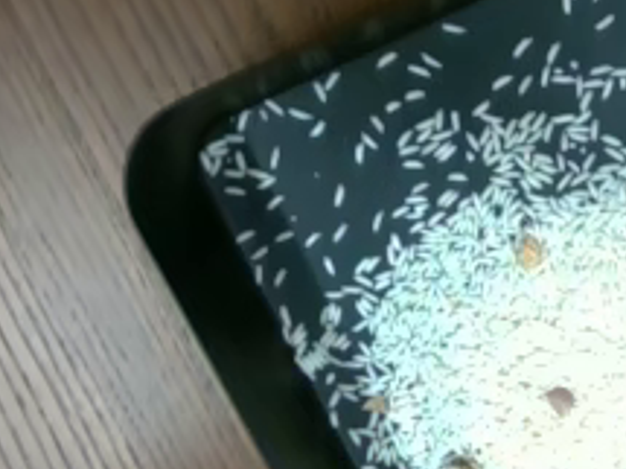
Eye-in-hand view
**The point at column 138, row 452 and the point at column 592, row 150: which one is nearer to the camera?
A. the point at column 138, row 452
B. the point at column 592, row 150**
B. the point at column 592, row 150

**Check whether the distance from the camera to the point at column 385, row 74 is below 20 cm.
A. Yes
B. No**
B. No

**Is the camera more than 20 cm away from the point at column 455, row 167?
A. Yes
B. No**
A. Yes

**What distance separates the point at column 496, row 164 from the camera?
A. 18.5 cm
B. 44.2 cm
C. 28.6 cm
D. 11.9 cm**
C. 28.6 cm

